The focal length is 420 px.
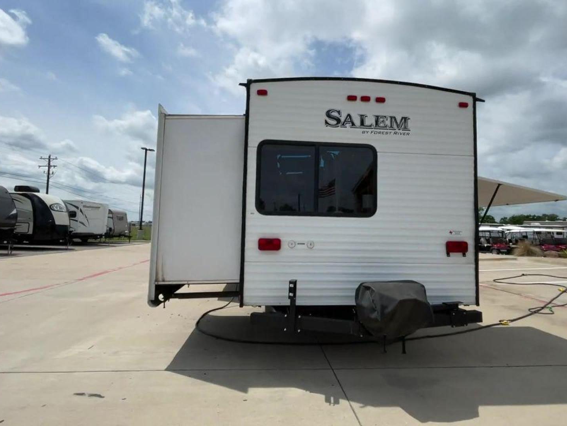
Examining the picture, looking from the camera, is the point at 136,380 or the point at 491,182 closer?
the point at 136,380

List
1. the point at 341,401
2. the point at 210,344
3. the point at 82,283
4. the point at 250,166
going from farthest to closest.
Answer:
the point at 82,283
the point at 210,344
the point at 250,166
the point at 341,401

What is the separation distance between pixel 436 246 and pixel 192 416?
2973 millimetres

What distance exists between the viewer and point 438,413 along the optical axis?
3.46 metres

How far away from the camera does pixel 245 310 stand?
775 cm

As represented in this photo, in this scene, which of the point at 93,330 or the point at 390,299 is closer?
the point at 390,299

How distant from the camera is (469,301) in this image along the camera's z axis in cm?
461

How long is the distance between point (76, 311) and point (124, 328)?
5.41 ft

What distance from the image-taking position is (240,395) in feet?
12.6

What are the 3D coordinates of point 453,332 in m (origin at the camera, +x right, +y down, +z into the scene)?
(2.49, 1.74, 6.01)

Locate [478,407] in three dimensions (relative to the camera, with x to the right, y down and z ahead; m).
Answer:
(1.71, 1.69, 3.57)

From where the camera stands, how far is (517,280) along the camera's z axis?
39.0 feet

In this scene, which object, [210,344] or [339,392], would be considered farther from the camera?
[210,344]

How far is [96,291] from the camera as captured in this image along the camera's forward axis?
9489mm

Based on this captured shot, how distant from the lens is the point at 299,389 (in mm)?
3990

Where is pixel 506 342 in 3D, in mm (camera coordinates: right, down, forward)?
(3055, 1763, 5570)

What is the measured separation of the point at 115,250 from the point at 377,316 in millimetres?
23209

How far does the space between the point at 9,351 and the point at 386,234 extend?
4636 millimetres

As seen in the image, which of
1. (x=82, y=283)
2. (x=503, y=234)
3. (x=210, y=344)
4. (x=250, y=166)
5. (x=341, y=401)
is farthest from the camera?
(x=503, y=234)

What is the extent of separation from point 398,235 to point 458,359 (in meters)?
1.72

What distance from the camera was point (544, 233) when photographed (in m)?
33.1

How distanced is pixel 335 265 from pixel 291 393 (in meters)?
1.35

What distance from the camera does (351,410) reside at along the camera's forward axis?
3.53 meters
